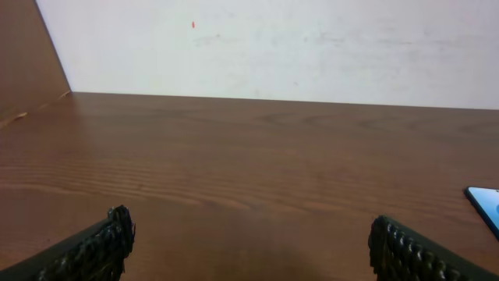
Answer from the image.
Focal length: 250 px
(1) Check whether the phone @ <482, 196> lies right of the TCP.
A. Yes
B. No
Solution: A
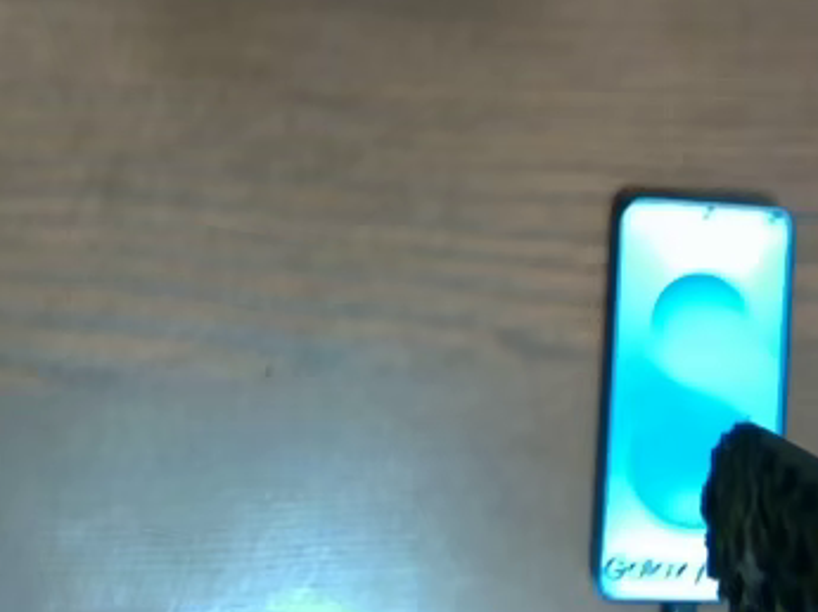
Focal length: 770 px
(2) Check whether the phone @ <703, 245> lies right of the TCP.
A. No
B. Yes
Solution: B
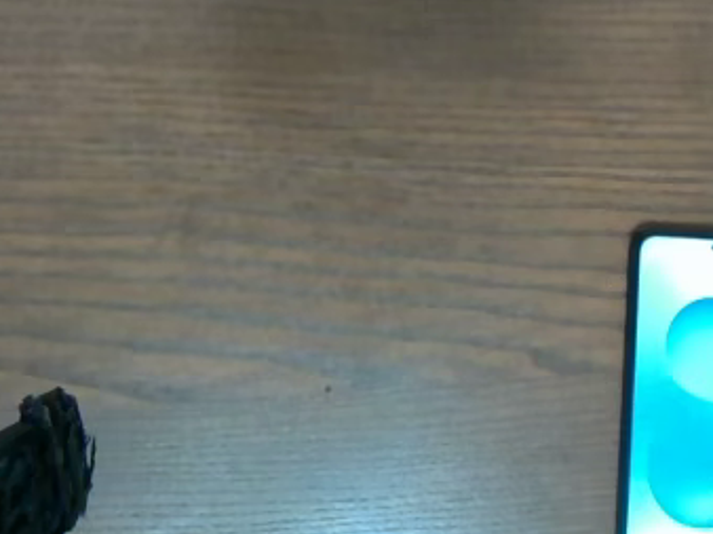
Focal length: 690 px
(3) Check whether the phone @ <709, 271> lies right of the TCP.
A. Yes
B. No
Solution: A
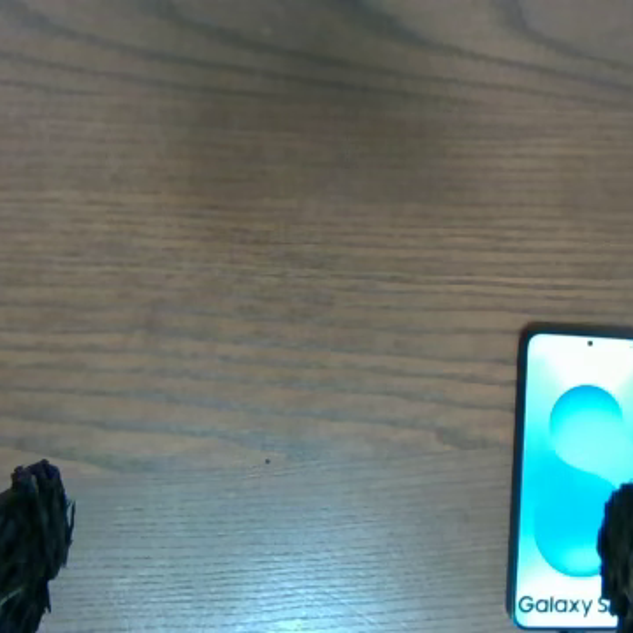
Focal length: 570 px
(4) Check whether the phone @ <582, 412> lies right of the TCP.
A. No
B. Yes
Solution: B
